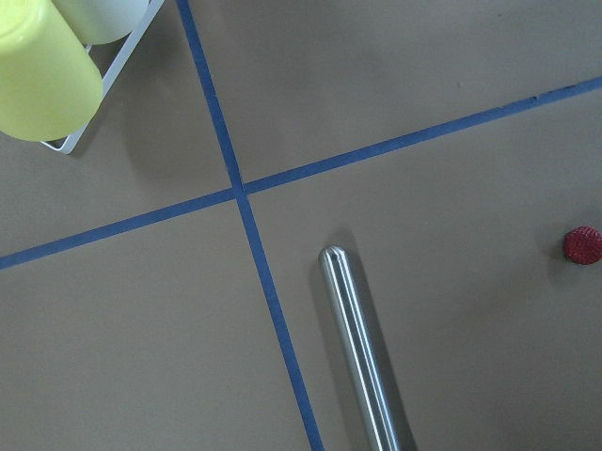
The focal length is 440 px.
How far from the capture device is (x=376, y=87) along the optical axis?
372 millimetres

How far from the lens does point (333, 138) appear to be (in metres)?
0.370

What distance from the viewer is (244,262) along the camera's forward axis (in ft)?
1.197

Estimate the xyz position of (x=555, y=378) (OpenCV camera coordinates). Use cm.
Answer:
(21.2, 12.5, 36.3)

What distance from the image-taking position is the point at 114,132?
36.8cm

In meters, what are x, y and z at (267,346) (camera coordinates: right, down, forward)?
(-0.028, 0.098, 0.362)

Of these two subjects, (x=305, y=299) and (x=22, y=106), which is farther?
(x=305, y=299)

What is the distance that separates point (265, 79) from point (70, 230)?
20.7 centimetres

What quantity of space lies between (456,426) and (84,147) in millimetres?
388

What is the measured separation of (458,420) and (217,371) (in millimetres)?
203

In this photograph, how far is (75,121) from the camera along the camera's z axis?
286 mm

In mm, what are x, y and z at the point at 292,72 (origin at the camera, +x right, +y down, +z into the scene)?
(-8, -132, 371)

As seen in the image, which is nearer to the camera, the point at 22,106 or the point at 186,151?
the point at 22,106

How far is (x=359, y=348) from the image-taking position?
351 millimetres

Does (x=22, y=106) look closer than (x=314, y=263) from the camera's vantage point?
Yes

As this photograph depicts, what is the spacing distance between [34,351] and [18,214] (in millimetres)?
115

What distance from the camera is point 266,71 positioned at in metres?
0.371

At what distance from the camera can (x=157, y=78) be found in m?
0.370

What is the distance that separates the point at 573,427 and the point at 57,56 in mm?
466

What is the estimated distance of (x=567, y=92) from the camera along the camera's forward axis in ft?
1.224

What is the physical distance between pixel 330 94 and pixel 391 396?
0.845 ft
